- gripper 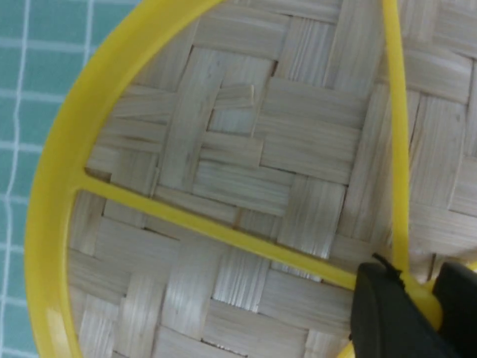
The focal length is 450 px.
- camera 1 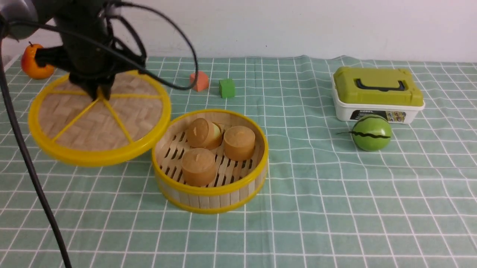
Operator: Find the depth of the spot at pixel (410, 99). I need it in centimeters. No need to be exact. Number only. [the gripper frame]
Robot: 14
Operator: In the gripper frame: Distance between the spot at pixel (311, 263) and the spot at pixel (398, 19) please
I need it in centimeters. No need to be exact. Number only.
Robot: 8
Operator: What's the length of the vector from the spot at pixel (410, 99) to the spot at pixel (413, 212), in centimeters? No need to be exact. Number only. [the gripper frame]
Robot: 3
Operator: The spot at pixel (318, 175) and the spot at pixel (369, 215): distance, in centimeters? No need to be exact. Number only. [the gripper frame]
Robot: 2
